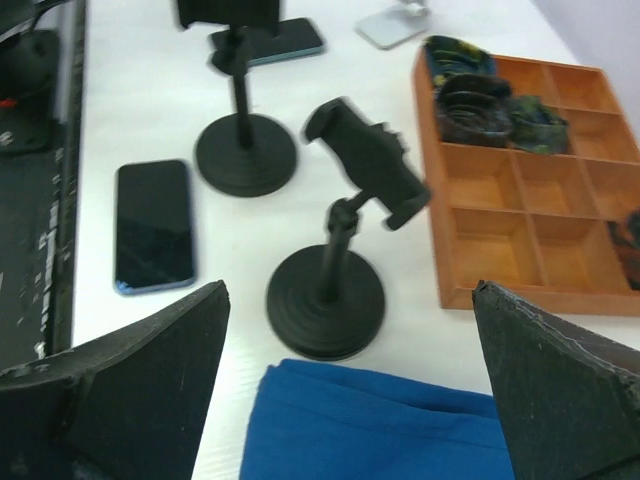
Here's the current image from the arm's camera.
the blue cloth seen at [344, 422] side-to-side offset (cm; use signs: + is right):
-0.7
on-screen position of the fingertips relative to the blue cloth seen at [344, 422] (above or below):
above
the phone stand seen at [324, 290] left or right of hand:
left
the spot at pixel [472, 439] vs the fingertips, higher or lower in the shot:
lower
